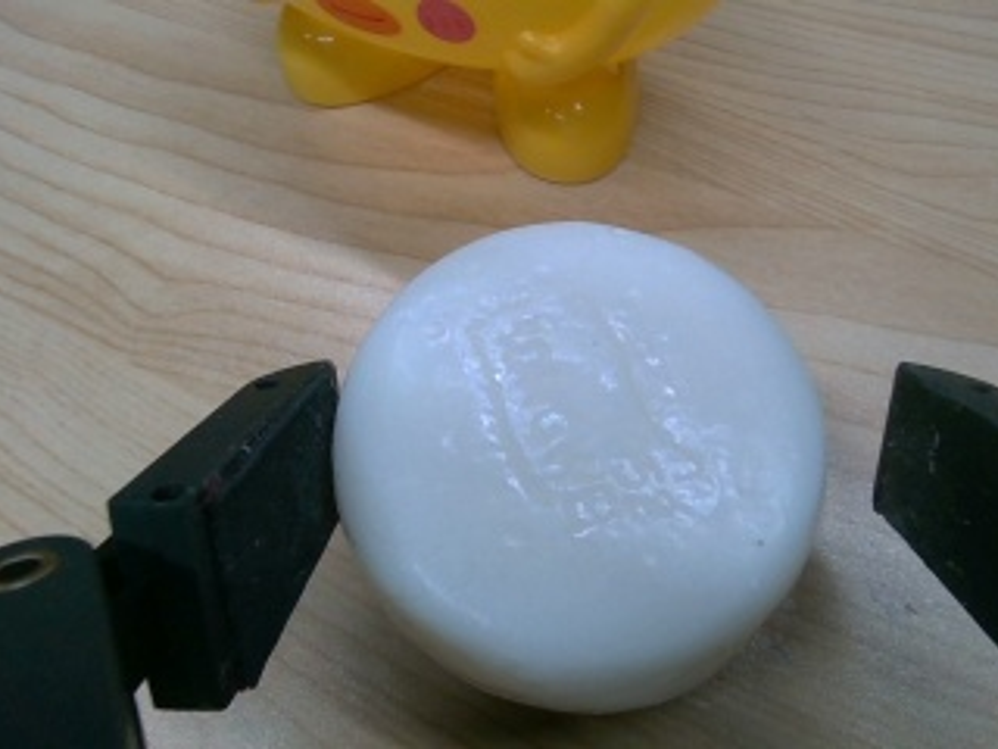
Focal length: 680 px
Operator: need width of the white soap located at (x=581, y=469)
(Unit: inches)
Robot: Approx. 2.4 in.
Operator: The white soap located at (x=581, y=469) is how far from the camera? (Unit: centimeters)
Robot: Approx. 8.0 cm.
